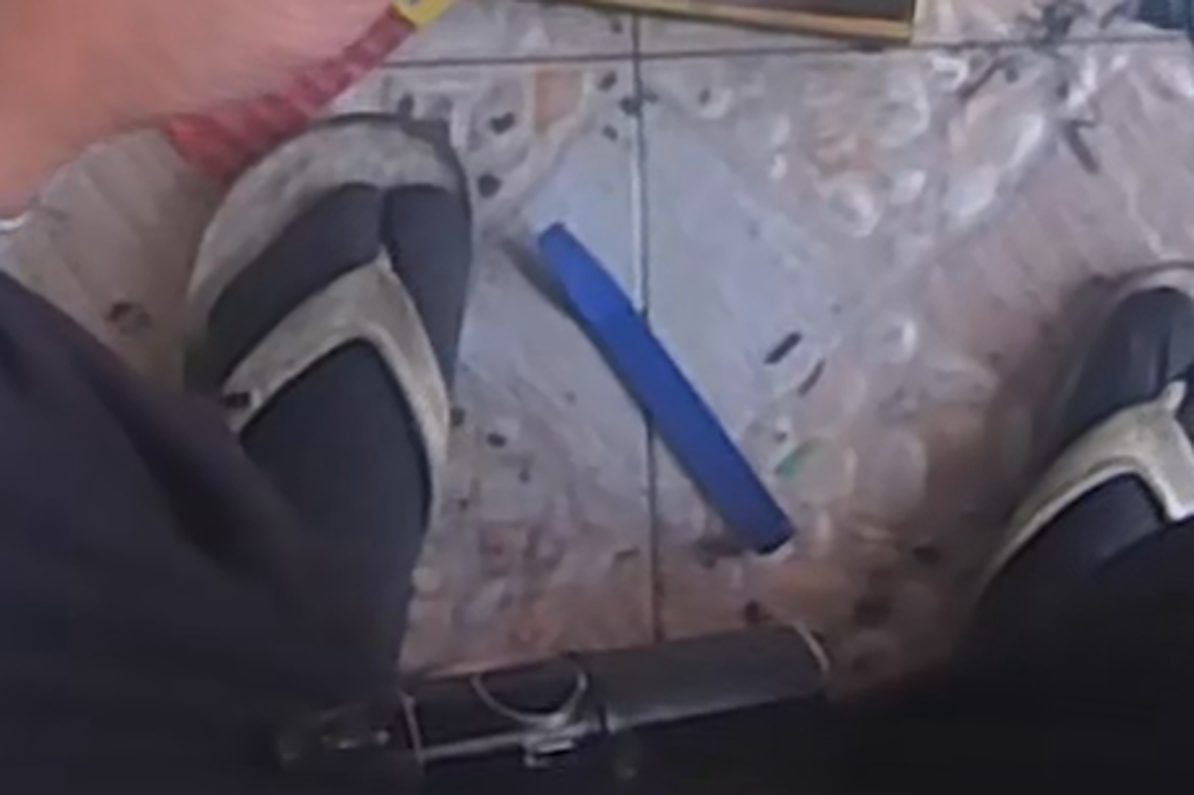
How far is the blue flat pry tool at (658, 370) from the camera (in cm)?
78.8
